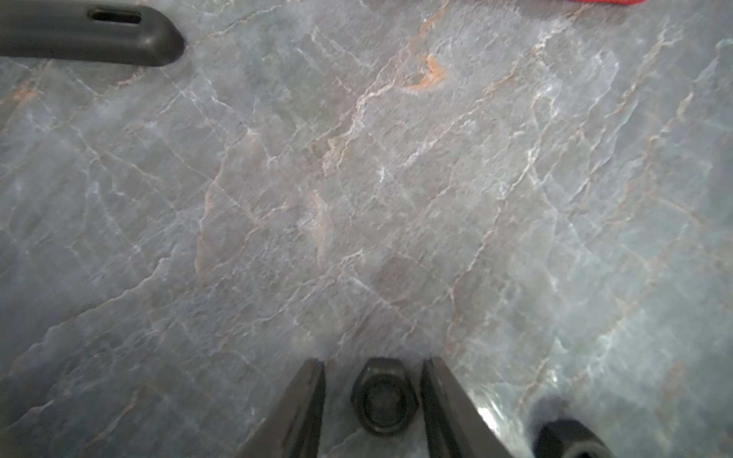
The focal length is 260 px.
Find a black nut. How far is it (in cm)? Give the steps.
Position in the image: (383, 393)
Opposite edges: (353, 407), (411, 385)
Span in the image = √((411 - 353)² + (407 - 385)²) = 62 px
Real span ≈ 2.2 cm
Distance from the camera = focal length · real span / span in the image = 260 · 2.2 / 62 = 9.2 cm
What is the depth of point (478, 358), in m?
0.099
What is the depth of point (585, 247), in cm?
10.4
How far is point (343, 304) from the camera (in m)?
0.102
